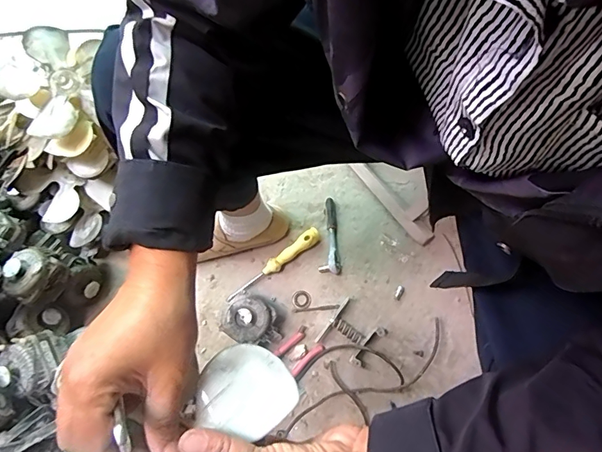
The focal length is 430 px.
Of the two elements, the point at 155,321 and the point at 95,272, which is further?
the point at 95,272

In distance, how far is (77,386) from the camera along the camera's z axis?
265mm

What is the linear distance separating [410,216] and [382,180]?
0.331 ft

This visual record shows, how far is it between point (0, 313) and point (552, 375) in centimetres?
81.7

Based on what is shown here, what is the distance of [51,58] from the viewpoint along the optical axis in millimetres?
687

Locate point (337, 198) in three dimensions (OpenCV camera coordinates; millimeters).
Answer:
(72, -53, 836)

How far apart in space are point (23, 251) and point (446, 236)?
2.370 ft

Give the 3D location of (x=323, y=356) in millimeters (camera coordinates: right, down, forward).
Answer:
(40, 228, 751)

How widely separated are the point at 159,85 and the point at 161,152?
4.9cm

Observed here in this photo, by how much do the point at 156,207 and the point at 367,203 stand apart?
1.904 feet

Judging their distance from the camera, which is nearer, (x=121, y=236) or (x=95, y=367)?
(x=95, y=367)

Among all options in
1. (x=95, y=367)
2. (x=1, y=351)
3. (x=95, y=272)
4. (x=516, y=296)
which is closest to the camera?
(x=95, y=367)

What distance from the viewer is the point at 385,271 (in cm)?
78.4

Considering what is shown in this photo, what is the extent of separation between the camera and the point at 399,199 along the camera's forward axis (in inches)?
31.54

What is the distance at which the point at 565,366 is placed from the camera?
271 millimetres

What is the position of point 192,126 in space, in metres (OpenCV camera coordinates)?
(-0.079, -0.072, 0.320)

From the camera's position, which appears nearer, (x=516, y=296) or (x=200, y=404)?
(x=200, y=404)

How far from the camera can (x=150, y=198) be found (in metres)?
0.30

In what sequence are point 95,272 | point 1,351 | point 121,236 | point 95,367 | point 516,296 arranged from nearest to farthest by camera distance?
1. point 95,367
2. point 121,236
3. point 516,296
4. point 1,351
5. point 95,272

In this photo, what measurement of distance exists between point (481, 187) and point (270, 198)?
58.2 centimetres

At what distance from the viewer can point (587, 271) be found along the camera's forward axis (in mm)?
190

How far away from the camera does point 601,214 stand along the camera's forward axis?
16.9 cm

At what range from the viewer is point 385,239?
0.79 metres
